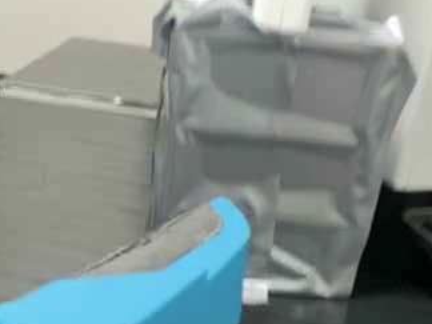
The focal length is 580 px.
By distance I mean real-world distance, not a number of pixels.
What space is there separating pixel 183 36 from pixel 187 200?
67 millimetres

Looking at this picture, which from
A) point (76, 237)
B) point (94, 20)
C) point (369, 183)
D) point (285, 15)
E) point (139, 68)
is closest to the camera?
point (285, 15)

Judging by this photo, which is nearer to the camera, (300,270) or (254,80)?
(254,80)

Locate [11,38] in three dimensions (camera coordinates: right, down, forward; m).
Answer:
(-0.369, -0.225, 1.012)

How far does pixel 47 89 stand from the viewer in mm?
490

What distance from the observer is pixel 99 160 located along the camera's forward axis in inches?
14.34

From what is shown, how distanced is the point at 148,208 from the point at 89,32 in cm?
74.6

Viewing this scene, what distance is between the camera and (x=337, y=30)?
22.3 cm

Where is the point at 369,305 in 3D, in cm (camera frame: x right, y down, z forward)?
(6.4, 6.1, 25.9)

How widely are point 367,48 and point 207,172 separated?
75mm

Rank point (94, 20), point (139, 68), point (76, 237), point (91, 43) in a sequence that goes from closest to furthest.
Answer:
point (76, 237) → point (139, 68) → point (91, 43) → point (94, 20)

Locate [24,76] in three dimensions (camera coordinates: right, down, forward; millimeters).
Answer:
(-176, -79, 517)

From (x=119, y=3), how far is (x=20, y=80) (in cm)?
50.5

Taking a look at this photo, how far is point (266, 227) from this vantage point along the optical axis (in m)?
0.244

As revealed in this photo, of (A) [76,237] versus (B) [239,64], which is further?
(A) [76,237]

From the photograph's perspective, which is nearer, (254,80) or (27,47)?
(254,80)

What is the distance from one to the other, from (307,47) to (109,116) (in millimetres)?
256

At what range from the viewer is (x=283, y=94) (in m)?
0.223

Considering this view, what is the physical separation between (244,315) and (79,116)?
0.248 m

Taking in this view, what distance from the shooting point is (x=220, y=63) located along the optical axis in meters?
0.216

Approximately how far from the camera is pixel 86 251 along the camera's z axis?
26.5cm

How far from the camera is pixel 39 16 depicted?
99.1 centimetres

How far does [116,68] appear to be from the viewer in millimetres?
579
